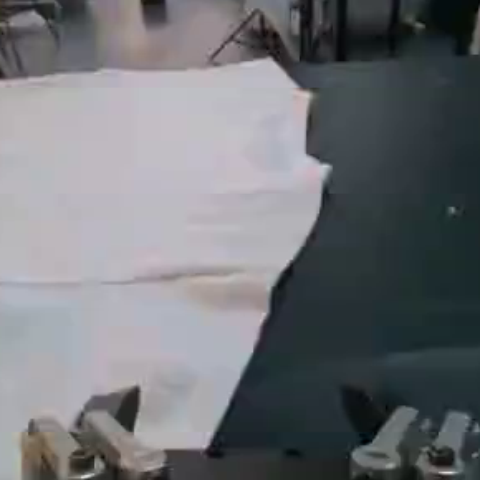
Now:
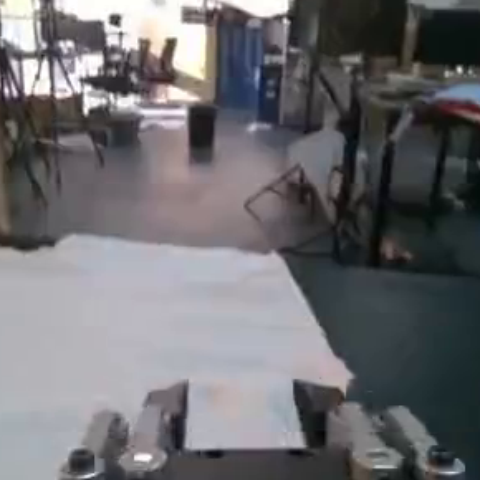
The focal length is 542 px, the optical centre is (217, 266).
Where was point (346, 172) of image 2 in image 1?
[305, 10]
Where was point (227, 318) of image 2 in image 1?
[231, 102]
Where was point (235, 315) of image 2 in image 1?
[236, 99]
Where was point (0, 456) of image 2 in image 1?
[125, 176]
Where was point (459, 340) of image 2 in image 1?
[382, 92]
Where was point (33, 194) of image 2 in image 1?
out of view
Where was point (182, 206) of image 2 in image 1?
hidden
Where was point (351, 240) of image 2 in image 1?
hidden
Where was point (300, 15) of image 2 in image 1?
out of view
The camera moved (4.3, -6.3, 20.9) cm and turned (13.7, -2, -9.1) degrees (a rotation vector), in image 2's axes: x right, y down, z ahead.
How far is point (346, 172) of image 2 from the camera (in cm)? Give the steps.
Same point in image 1: (305, 10)
Lens distortion: small
Corrected for the turn = (305, 10) rotated by (-13.7, 2, 9.1) degrees = (344, 170)
Shift in x = 344 - 346 = -2 px, too small to triangulate
Depth ~ 232.1 cm
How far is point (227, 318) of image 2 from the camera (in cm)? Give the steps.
Same point in image 1: (231, 102)
Lens distortion: small
Corrected for the turn = (231, 102) rotated by (-13.7, 2, 9.1) degrees = (264, 241)
Shift in y = 241 - 318 = -77 px
Pixels from centre = 241 - 266 = -25 px
Depth = (focal length * move down - pixels from centre * move ahead) / shift = (542 * (-6.3) - (-25) * 20.9) / (-77) = (-3414.6 - (-522.5)) / (-77) = -2892.1 / (-77) = 37.6 cm
